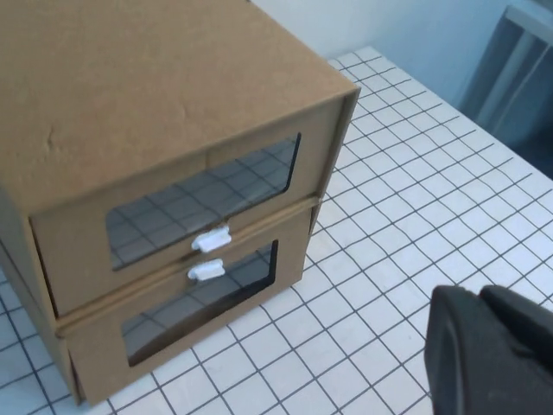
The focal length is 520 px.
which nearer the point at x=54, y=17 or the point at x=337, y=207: the point at x=54, y=17
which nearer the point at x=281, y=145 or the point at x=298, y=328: the point at x=281, y=145
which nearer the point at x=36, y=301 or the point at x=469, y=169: the point at x=36, y=301
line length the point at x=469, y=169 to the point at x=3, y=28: 66.1 centimeters
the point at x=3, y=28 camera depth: 40.9 centimeters
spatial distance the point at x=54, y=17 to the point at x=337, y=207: 43.4 centimeters
